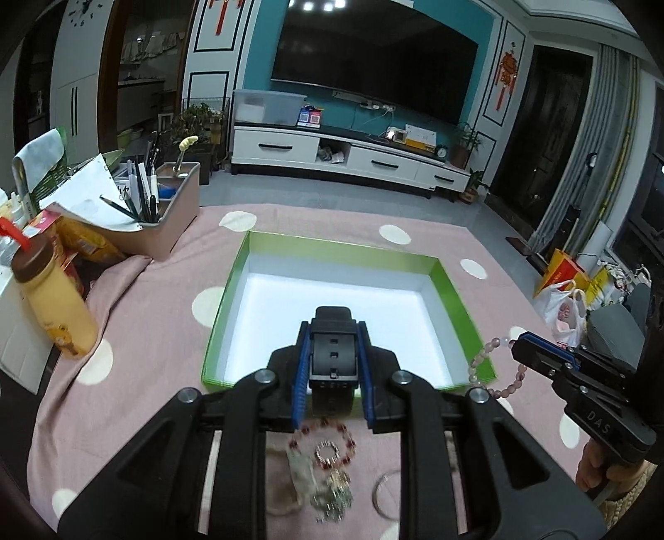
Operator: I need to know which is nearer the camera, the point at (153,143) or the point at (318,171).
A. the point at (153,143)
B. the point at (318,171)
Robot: A.
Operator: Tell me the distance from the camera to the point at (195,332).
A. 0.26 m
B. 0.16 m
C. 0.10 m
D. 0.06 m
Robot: A.
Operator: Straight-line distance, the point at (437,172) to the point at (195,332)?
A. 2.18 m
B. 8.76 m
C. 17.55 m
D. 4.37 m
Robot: A.
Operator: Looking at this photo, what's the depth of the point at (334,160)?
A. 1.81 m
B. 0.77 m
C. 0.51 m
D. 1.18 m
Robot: A.
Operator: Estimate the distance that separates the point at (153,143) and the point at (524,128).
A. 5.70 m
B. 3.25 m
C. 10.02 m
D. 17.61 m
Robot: B.
